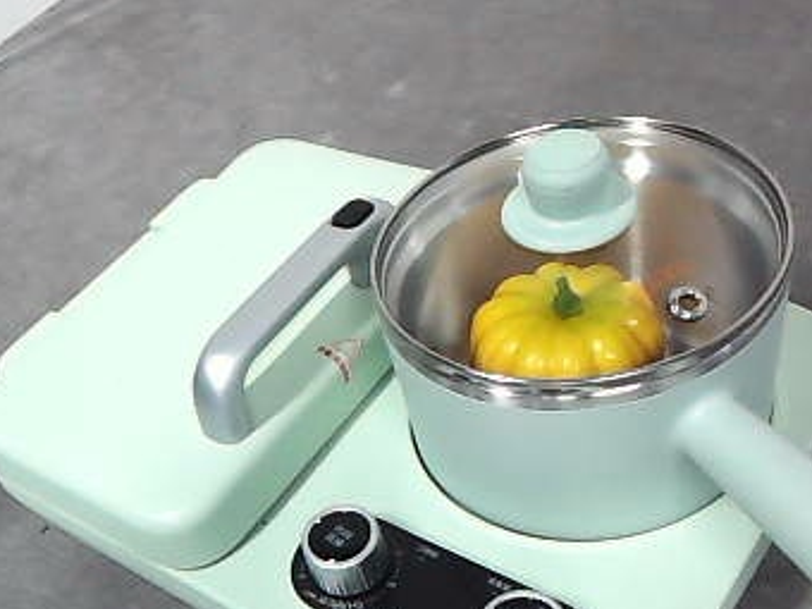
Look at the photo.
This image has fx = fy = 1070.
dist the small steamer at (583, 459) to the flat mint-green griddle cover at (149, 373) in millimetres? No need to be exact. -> 217 millimetres
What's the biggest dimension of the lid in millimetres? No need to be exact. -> 154 millimetres
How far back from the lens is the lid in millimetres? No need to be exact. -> 394 millimetres
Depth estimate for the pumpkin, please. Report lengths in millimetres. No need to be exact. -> 439 millimetres
